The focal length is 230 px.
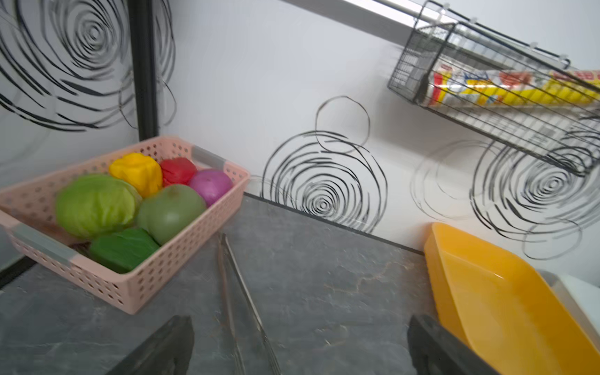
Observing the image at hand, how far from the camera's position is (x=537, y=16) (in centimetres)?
39.3

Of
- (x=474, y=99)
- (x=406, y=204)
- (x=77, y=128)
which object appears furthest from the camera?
(x=406, y=204)

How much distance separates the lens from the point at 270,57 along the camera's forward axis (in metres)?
0.476

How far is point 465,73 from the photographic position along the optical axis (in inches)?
11.23

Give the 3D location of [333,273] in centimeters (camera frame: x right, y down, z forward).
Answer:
(6.3, 15.4, 44.1)

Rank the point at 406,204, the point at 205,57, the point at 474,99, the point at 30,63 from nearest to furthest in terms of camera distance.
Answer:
the point at 474,99, the point at 30,63, the point at 205,57, the point at 406,204

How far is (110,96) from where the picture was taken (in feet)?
1.439

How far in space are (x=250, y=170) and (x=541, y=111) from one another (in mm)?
520

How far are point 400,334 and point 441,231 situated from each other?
0.945ft

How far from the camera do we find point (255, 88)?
0.505 metres

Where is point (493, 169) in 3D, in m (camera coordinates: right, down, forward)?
(0.429, -0.037, 0.521)

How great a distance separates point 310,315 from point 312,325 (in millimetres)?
14

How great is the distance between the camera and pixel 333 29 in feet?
1.448

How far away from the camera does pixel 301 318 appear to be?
1.162 feet

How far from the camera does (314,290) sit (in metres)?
0.399

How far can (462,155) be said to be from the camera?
0.516m

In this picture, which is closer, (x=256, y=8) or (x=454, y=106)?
(x=454, y=106)

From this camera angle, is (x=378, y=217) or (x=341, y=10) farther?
(x=378, y=217)

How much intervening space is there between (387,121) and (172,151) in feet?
1.540

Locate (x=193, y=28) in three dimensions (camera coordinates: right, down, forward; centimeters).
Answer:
(-21.4, -29.7, 47.0)

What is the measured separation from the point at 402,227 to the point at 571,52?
0.424m

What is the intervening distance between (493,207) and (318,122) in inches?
18.01

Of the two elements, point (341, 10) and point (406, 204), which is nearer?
point (341, 10)
